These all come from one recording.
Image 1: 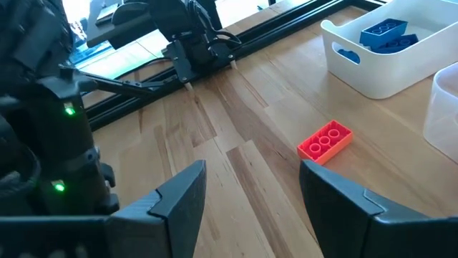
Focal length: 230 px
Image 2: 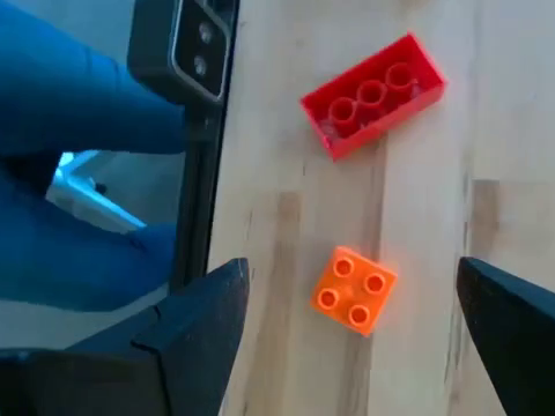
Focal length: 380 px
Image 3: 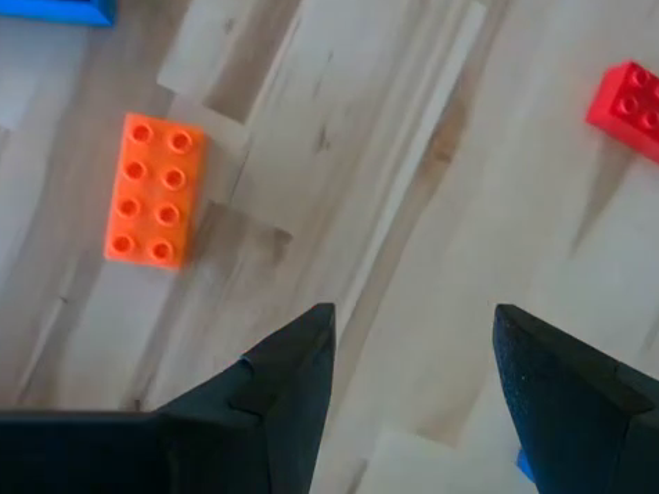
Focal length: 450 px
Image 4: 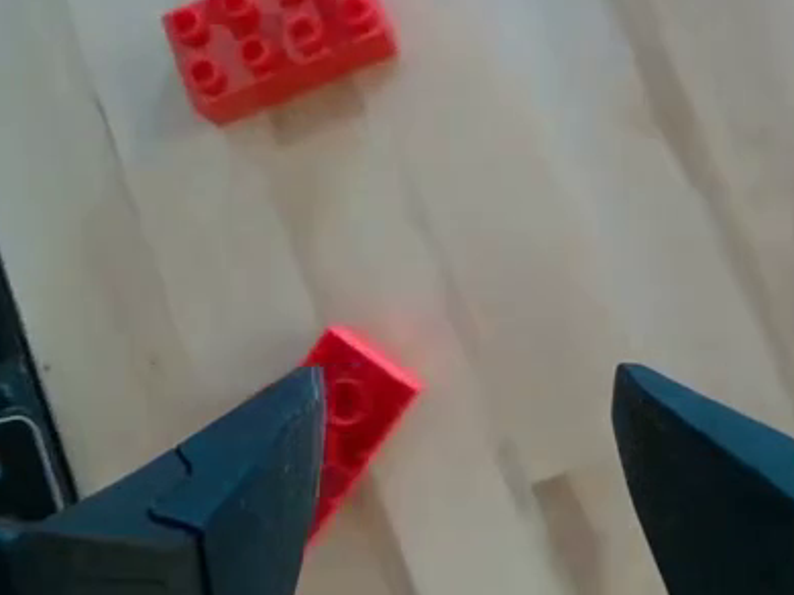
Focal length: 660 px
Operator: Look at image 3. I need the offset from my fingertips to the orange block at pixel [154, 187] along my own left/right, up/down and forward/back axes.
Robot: Left: 0.109 m, then up: 0.014 m, then forward: 0.095 m
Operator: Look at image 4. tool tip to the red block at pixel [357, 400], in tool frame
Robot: Left: 0.027 m, then down: 0.041 m, then forward: 0.066 m
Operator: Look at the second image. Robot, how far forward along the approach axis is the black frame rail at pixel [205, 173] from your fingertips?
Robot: 0.113 m
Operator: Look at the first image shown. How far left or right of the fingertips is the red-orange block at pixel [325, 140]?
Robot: Right: 0.107 m
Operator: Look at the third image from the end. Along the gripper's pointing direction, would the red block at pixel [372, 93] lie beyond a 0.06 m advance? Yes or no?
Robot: Yes
